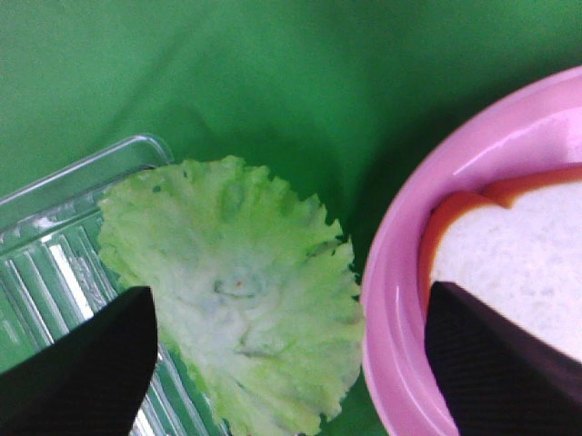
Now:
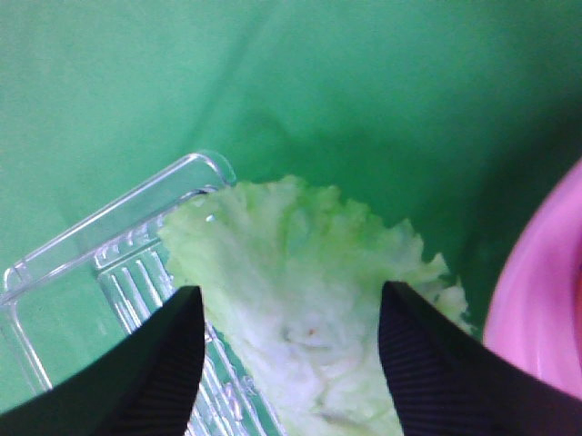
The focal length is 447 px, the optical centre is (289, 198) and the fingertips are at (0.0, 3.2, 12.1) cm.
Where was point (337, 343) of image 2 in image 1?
[259, 290]
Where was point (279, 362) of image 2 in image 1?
[210, 312]
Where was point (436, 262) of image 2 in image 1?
[334, 226]
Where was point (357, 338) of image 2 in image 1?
[275, 286]
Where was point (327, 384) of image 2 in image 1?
[249, 325]
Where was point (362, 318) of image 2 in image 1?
[280, 270]
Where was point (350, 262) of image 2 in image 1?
[273, 227]
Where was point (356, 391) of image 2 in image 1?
[271, 329]
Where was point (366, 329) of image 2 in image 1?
[283, 278]
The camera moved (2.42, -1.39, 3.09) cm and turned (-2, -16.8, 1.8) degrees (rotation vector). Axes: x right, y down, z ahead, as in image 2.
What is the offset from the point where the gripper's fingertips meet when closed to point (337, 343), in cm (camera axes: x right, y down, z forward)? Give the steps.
Same point in image 1: (259, 290)
Lens distortion: small
Without the rotation = (259, 290) rotated by (2, 16.8, -1.8) degrees = (394, 275)
Shift in y = 275 - 343 = -68 px
Pixels from centre = 275 - 198 = 77 px
Depth = (focal length * move down - pixels from centre * move ahead) / shift = (447 * (-1.39) - 77 * 3.09) / (-68) = (-621.33 - 237.93) / (-68) = -859.26 / (-68) = 12.6 cm
Right of the camera = (x - centre x) * depth / focal length = (337 - 289) * 12.6 / 447 = 1.4 cm
Down from the camera = (y - centre y) * depth / focal length = (343 - 198) * 12.6 / 447 = 4.1 cm
Offset = (right, down, depth) - fingertips = (1.4, 4.1, 12.6) - (0.0, 3.2, 12.1) = (1.4, 0.9, 0.5) cm
Would closing now pinch that exact spot? yes
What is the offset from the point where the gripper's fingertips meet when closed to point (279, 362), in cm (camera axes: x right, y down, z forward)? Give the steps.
Same point in image 1: (210, 312)
Lens distortion: small
Without the rotation = (210, 312) rotated by (2, 16.8, -1.8) degrees = (346, 295)
Shift in x = 346 - 279 = 67 px
Pixels from centre = 346 - 289 = 57 px
Depth = (focal length * move right - pixels from centre * move ahead) / shift = (447 * 2.42 - 57 * 3.09) / 67 = (1081.74 - 176.13) / 67 = 905.61 / 67 = 13.5 cm
Right of the camera = (x - centre x) * depth / focal length = (279 - 289) * 13.5 / 447 = -0.3 cm
Down from the camera = (y - centre y) * depth / focal length = (362 - 198) * 13.5 / 447 = 5.0 cm
Offset = (right, down, depth) - fingertips = (-0.3, 5.0, 13.5) - (0.0, 3.2, 12.1) = (-0.3, 1.8, 1.4) cm
Would closing now pinch that exact spot? no
